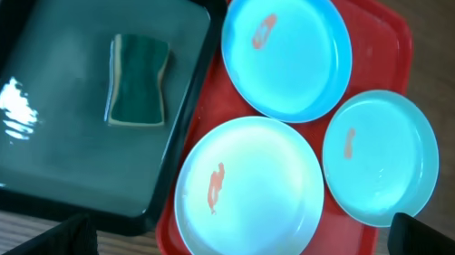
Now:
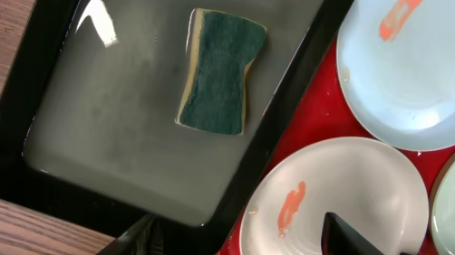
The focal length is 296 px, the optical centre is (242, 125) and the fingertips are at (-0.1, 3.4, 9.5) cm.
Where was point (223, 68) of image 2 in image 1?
[140, 73]
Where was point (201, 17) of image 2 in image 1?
[120, 38]
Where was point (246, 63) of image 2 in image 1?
[158, 70]
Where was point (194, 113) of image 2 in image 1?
[122, 109]
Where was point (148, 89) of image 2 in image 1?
[81, 100]
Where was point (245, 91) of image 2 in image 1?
[161, 92]
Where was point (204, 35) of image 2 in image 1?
[123, 51]
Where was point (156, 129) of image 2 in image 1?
[90, 133]
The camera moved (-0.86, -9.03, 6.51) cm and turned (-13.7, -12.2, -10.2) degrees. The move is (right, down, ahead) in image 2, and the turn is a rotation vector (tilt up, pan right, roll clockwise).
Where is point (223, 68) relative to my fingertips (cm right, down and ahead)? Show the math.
Same point in image 1: (140, 73)
Lens distortion: small
Corrected for the turn = (140, 73) rotated by (13.7, 12.2, 10.2) degrees = (219, -13)
Parallax in y = -13 - 68 = -81 px
Pixels from centre = -13 - 125 = -138 px
Depth = (focal length · move down - pixels from centre · move ahead) / parallax = (296 · (-9.03) - (-138) · 6.51) / (-81) = (-2672.88 - (-898.38)) / (-81) = -1774.5 / (-81) = 21.9 cm
Right of the camera = (x - centre x) · depth / focal length = (223 - 242) · 21.9 / 296 = -1.4 cm
Down from the camera = (y - centre y) · depth / focal length = (68 - 125) · 21.9 / 296 = -4.2 cm
From the fingertips = (right, down, depth) - fingertips = (-1.4, -4.2, 21.9) - (-0.1, 3.4, 9.5) = (-1.3, -7.6, 12.4) cm
Would closing now pinch that exact spot? no
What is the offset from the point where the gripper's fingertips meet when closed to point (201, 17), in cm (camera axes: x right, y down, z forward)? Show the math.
Same point in image 1: (120, 38)
Lens distortion: small
Corrected for the turn = (120, 38) rotated by (13.7, 12.2, 10.2) degrees = (204, -55)
Parallax in y = -55 - 17 = -72 px
Pixels from centre = -55 - 125 = -180 px
Depth = (focal length · move down - pixels from centre · move ahead) / parallax = (296 · (-9.03) - (-180) · 6.51) / (-72) = (-2672.88 - (-1171.8)) / (-72) = -1501.08 / (-72) = 20.8 cm
Right of the camera = (x - centre x) · depth / focal length = (201 - 242) · 20.8 / 296 = -2.9 cm
Down from the camera = (y - centre y) · depth / focal length = (17 - 125) · 20.8 / 296 = -7.6 cm
From the fingertips = (right, down, depth) - fingertips = (-2.9, -7.6, 20.8) - (-0.1, 3.4, 9.5) = (-2.8, -11.0, 11.3) cm
Would closing now pinch that exact spot? no
